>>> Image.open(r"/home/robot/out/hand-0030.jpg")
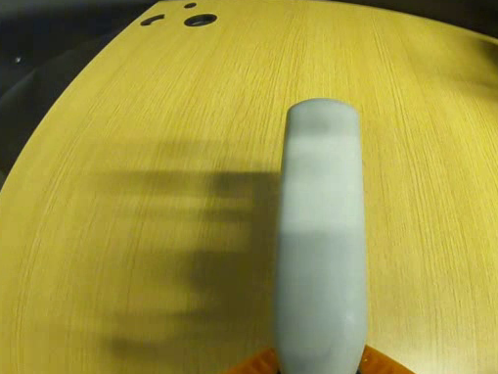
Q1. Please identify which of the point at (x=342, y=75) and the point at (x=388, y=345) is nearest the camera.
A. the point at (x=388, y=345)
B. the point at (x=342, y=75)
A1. A.

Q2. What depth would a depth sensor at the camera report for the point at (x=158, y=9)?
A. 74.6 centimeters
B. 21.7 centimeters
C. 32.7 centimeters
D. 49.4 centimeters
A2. D.

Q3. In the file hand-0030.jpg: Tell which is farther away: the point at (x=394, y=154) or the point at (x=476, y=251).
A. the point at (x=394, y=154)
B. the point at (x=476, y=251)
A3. A.

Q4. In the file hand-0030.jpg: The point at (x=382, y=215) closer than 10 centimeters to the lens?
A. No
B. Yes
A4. A.

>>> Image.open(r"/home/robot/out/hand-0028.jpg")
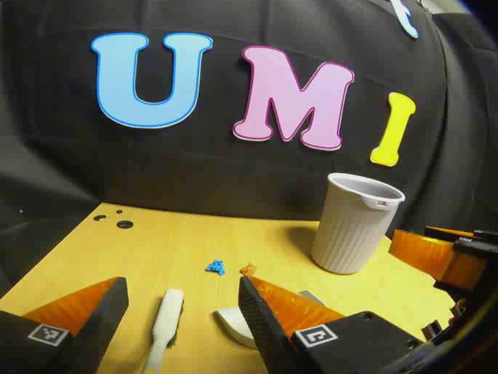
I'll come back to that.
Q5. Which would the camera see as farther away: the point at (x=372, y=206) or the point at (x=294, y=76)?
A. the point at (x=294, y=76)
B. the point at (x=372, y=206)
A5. A.

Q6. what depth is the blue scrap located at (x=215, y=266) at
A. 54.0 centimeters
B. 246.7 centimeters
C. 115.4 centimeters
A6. A.

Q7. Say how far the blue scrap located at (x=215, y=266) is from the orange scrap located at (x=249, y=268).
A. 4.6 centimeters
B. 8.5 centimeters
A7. B.

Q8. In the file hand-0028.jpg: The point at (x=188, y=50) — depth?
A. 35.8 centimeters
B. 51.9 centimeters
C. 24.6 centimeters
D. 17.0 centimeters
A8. B.

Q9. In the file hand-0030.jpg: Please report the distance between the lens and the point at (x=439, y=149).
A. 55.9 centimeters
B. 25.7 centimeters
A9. B.

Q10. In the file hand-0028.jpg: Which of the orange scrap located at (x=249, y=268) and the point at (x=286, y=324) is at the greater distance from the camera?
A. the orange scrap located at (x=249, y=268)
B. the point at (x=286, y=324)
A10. A.

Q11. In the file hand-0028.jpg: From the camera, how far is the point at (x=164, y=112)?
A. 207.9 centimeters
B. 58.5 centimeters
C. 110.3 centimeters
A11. B.

